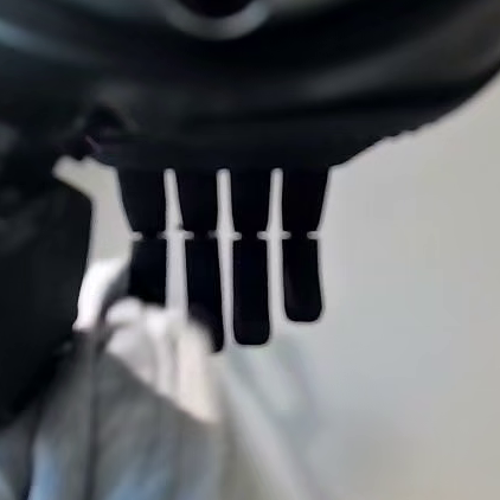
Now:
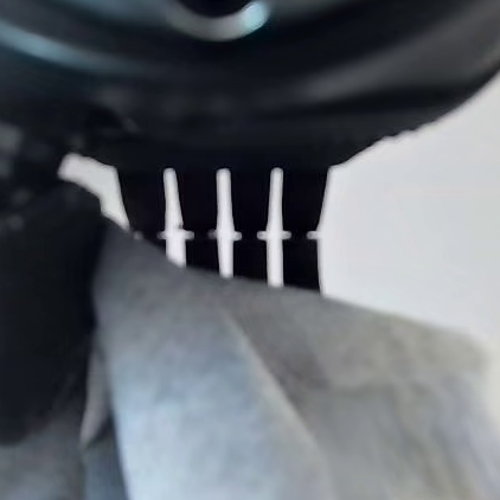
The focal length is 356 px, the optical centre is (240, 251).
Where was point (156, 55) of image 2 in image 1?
on the gripper
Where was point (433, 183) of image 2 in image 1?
[477, 191]
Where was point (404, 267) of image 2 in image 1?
[427, 273]
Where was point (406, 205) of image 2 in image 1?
[444, 209]
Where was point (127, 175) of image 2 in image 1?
on the gripper
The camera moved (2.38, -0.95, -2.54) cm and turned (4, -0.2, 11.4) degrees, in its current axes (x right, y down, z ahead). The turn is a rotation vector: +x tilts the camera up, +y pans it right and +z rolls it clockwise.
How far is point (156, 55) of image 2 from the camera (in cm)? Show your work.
Same point in image 1: it moves with the camera, so can't triangulate
Depth by eye ≈ 4.9 cm
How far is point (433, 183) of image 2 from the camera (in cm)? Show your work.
Same point in image 1: (477, 191)
Lens distortion: small
Corrected for the turn = (477, 191) rotated by (-4, 0.2, -11.4) degrees = (462, 171)
Shift in x = 462 - 433 = 29 px
Pixels from centre = 462 - 240 = 222 px
Depth = (focal length * move right - pixels from centre * move ahead) / shift = (356 * 2.38 - 222 * (-2.54)) / 29 = (847.28 - (-563.88)) / 29 = 1411.16 / 29 = 48.7 cm
